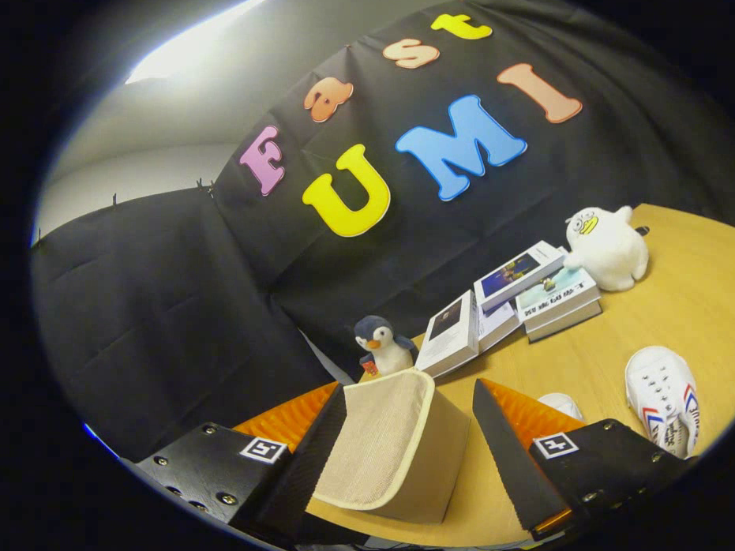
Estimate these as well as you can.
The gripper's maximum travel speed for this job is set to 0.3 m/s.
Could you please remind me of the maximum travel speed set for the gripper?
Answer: The gripper's maximum travel speed is set to 0.3 m/s.
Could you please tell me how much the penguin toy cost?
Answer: I'm sorry, but I can't tell what the penguin toy cost from a photo.
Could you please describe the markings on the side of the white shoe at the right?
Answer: The white shoe has red and blue stripe markings on its side.
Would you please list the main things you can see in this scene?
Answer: I can see a beige box, a penguin toy, a white plush with a yellow beak, some books, white shoes, a wooden table, a black curtain with colourful letters, and the gripper's two jaws.
Which is farther from the spot the photo was taken from, point (202, 314) or the white duck plush located at (606, 247)? Format: JSON
Answer: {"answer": "point (202, 314)"}
Is the beige fabric storage box located at (440, 463) farther from the camera than the small penguin plush located at (384, 346), or is it the other way around? Format: JSON
Answer: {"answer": "small penguin plush"}
From the camera's point of view, which is nearer: point (310, 384) or point (425, 206)? Format: JSON
Answer: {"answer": "point (425, 206)"}
